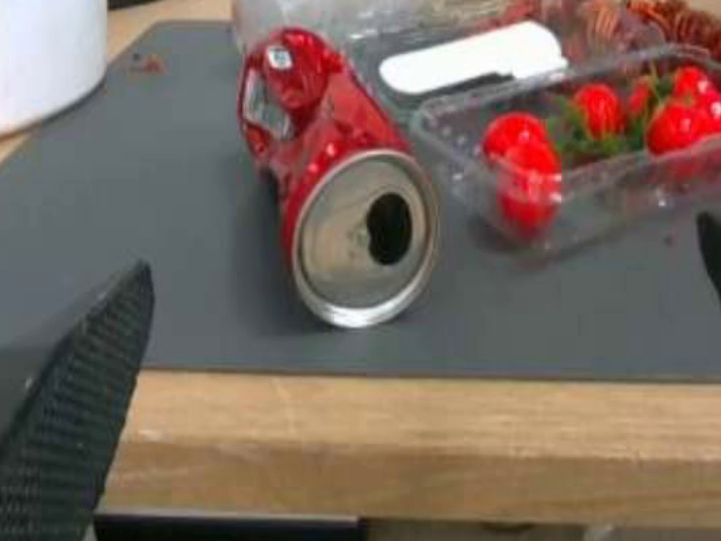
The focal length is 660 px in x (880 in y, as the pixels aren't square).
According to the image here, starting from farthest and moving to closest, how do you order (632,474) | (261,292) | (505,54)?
(505,54) > (261,292) > (632,474)

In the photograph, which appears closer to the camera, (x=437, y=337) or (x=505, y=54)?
(x=437, y=337)

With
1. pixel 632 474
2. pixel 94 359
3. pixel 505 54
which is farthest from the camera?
pixel 505 54

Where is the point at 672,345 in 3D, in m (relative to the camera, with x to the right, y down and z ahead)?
(0.109, 0.019, 0.231)

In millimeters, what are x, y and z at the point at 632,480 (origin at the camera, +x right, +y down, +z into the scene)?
(80, 46, 197)

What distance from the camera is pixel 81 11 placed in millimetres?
395

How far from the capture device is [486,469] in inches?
7.85

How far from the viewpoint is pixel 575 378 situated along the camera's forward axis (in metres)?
0.220

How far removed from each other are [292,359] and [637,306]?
0.426 feet

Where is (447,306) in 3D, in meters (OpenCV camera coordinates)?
(0.033, 0.010, 0.252)

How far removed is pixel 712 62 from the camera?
37.6 cm

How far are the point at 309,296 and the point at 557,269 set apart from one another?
105mm

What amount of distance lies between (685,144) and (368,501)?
8.17 inches

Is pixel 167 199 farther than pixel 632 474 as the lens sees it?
Yes

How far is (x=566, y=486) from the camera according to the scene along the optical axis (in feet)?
0.653

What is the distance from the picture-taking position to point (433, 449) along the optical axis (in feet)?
0.654

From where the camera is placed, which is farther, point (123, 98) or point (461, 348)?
point (123, 98)

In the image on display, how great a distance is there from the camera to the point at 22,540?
0.263ft

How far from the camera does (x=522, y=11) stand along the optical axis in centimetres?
44.0

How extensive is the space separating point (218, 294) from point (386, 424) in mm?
87

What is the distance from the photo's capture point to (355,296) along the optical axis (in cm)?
23.8

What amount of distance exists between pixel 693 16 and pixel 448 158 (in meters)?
0.277
